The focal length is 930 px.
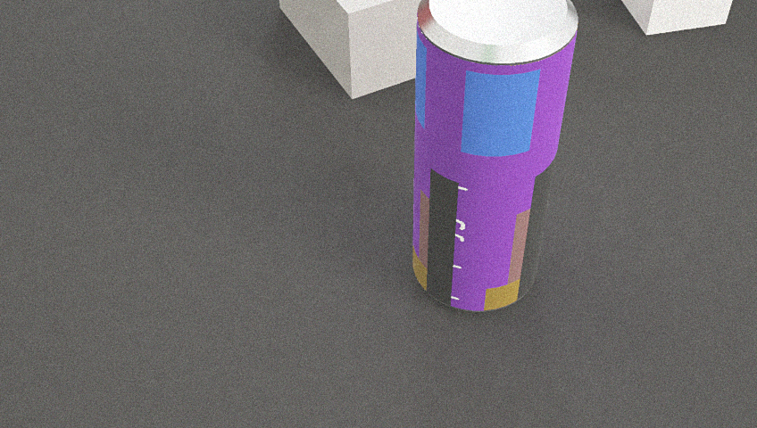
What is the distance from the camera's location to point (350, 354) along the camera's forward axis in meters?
0.371

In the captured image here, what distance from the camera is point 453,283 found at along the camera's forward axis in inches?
14.58

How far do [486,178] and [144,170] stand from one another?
19.4 centimetres

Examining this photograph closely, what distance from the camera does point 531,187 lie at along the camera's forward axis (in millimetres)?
335

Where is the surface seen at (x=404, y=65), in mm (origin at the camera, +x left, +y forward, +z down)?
(-14, 484, -78)

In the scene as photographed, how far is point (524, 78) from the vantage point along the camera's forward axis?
11.59 inches

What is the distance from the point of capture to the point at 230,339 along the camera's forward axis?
0.377m

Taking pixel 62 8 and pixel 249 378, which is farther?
pixel 62 8

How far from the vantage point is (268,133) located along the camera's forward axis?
465 millimetres

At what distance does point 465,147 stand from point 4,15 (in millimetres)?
346

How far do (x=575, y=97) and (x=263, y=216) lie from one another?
0.175m

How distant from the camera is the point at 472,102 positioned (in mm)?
302

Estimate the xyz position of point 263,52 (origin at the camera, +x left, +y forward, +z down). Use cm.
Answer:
(6.3, 51.2, -8.9)

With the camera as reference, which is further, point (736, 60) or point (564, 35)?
point (736, 60)

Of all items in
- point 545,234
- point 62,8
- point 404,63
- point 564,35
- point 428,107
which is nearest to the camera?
point 564,35

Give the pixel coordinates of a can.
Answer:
[486, 144]

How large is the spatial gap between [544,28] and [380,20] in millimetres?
174

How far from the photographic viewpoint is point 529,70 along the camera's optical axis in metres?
0.293
